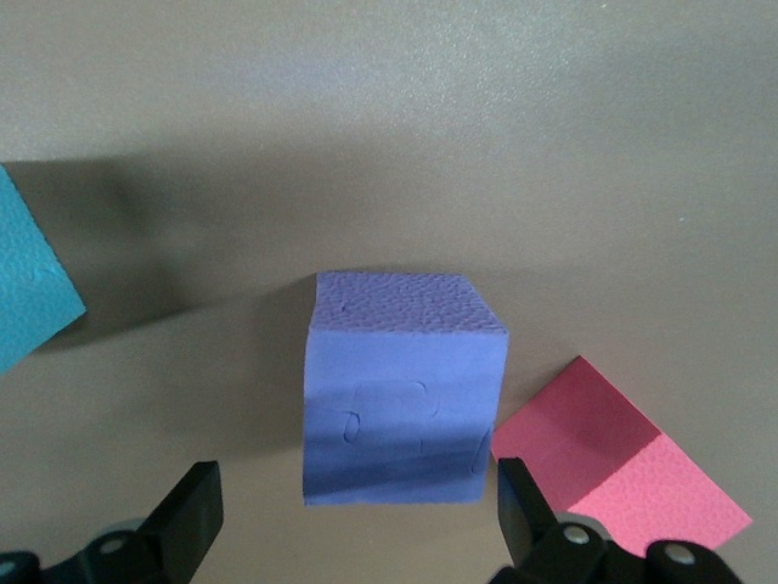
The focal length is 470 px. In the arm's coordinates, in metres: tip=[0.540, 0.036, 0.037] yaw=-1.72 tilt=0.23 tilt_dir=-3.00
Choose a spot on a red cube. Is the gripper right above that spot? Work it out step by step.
Red cube: pixel (614, 470)
Where the gripper would land: (360, 465)
Error right in the picture: about 0.087 m
Error up in the picture: about -0.001 m
Picture right, in the arm's axes = (cos(yaw), sin(yaw)) = (cos(-1.72), sin(-1.72)) = (-0.149, -0.989)
Picture up, in the arm's axes = (-sin(yaw), cos(yaw)) = (0.989, -0.149)
Move = error right * picture right + error up * picture up = 0.087 * (-0.149, -0.989) + (-0.001) * (0.989, -0.149) = (-0.014, -0.086) m
Goal = tip + move = (0.540, 0.036) + (-0.014, -0.086) = (0.526, -0.050) m
Distance to move = sqrt((-0.014)^2 + (-0.086)^2) = 0.087 m
Lined up (within 0.02 m)? 0.087 >= 0.02, so no
